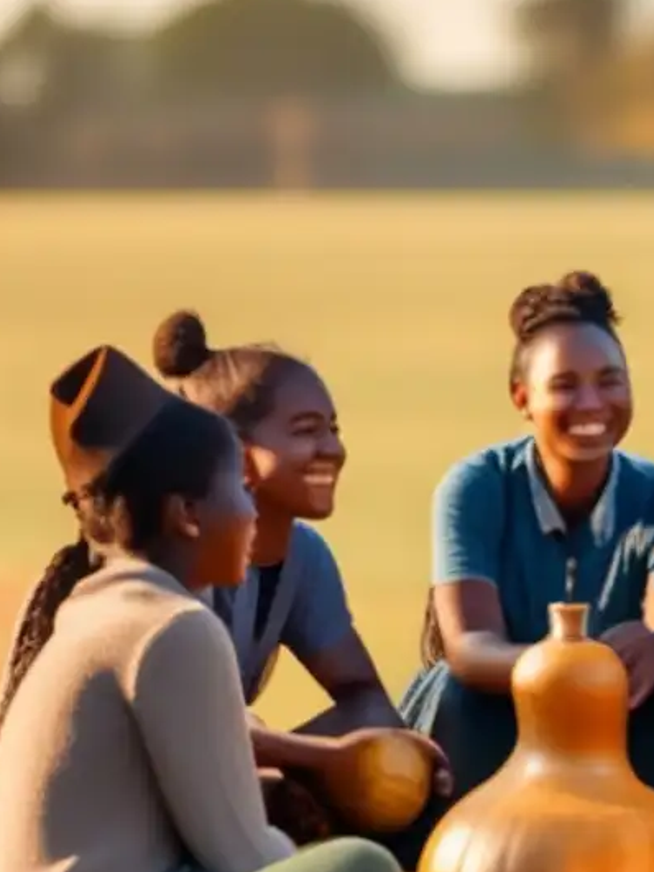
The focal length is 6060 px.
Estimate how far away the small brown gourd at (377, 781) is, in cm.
1279.6
